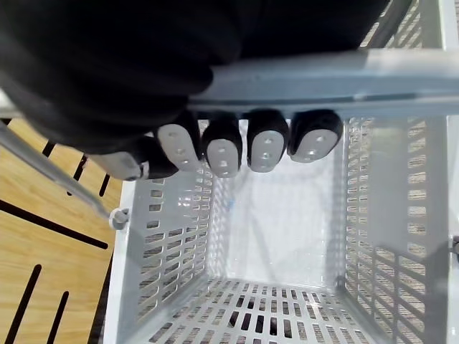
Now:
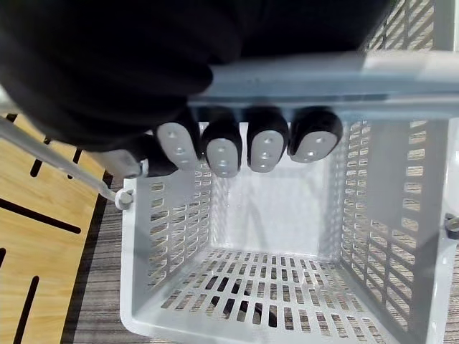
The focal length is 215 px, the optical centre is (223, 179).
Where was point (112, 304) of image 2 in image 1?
hidden
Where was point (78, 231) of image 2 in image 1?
[105, 246]
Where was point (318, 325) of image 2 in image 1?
out of view
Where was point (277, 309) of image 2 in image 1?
out of view
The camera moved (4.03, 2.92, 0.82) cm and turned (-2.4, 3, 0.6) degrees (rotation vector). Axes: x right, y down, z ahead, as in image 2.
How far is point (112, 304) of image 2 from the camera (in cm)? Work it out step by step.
Match in image 1: hidden, so can't triangulate
Depth ≈ 69.9 cm
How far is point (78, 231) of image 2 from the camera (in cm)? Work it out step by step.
Match in image 1: (105, 246)
Lens distortion: small
Corrected for the turn = (105, 246) rotated by (2.4, -3, -0.6) degrees = (92, 239)
Shift in x = 92 - 78 = 14 px
Pixels from centre = 92 - 223 = -131 px
Depth = (focal length · move right - pixels from centre · move ahead) / shift = (215 · 4.03 - (-131) · 0.82) / 14 = (866.45 - (-107.42)) / 14 = 973.87 / 14 = 69.6 cm
